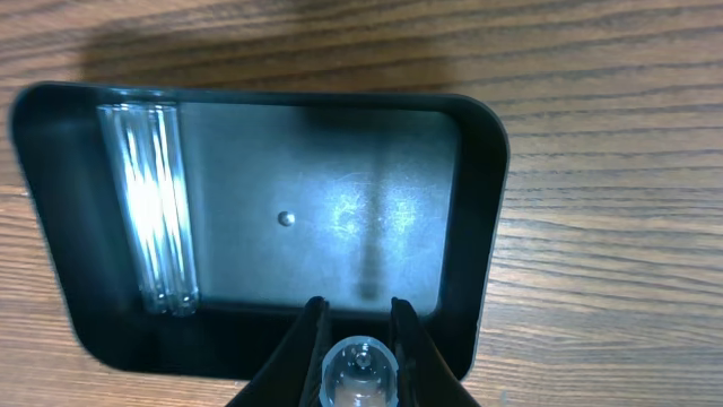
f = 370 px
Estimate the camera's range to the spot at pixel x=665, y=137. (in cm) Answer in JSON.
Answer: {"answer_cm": 16.3}
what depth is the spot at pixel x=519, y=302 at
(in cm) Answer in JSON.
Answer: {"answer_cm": 19.5}
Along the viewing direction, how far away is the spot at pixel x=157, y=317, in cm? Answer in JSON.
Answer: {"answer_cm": 20.1}
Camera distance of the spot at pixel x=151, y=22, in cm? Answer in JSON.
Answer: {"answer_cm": 15.9}
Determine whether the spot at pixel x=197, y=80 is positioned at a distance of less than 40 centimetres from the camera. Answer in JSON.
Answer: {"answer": true}
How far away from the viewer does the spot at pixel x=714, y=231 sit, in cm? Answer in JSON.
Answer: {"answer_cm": 17.6}
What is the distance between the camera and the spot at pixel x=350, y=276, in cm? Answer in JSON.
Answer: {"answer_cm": 19.3}
